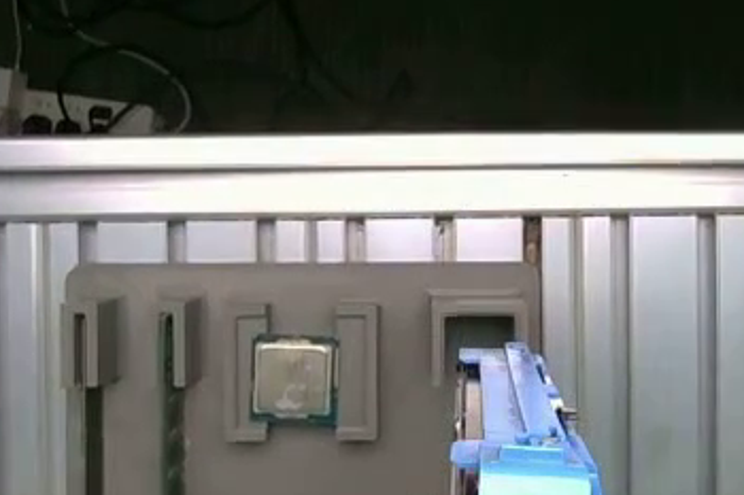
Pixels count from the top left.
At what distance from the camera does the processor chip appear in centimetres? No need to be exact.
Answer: 36
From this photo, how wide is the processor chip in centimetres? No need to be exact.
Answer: 3
